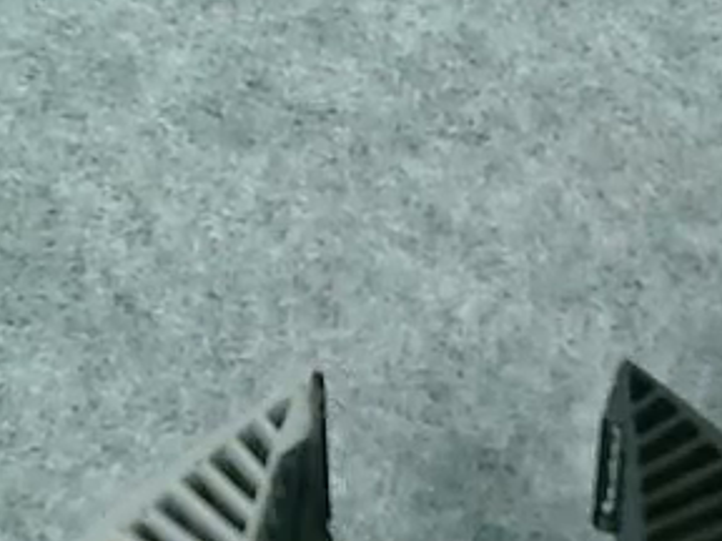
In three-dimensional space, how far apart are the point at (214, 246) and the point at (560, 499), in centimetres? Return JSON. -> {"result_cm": 6}
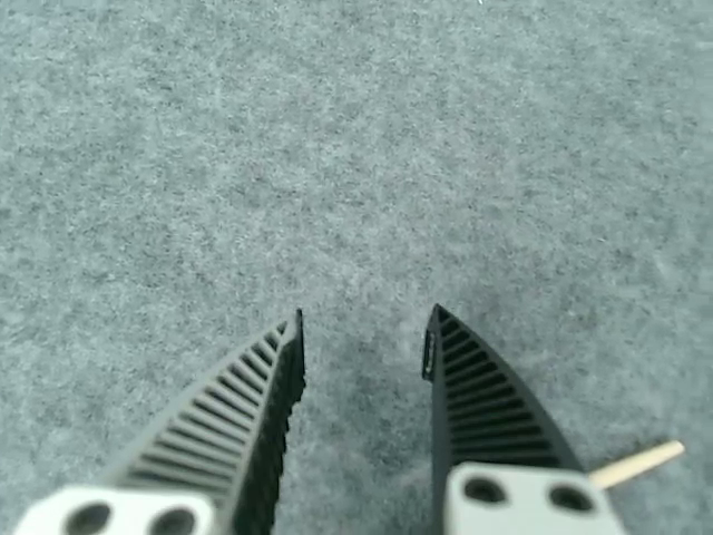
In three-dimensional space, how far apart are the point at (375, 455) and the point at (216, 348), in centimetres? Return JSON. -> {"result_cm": 6}
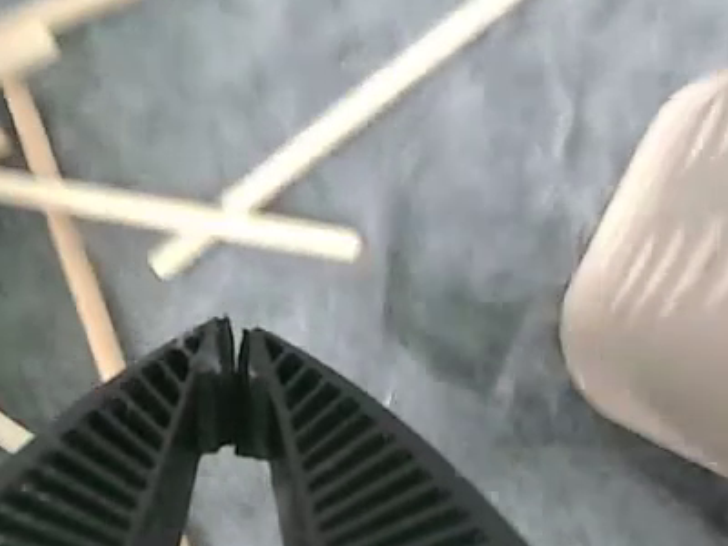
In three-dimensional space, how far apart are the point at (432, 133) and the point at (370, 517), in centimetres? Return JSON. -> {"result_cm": 11}
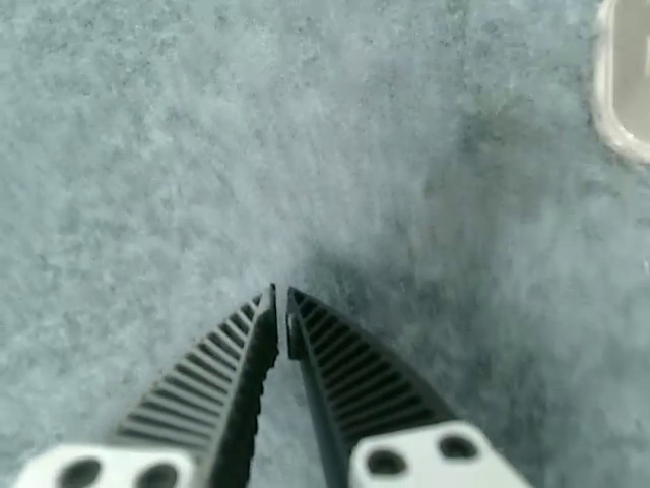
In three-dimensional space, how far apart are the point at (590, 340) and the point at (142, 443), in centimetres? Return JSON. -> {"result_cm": 14}
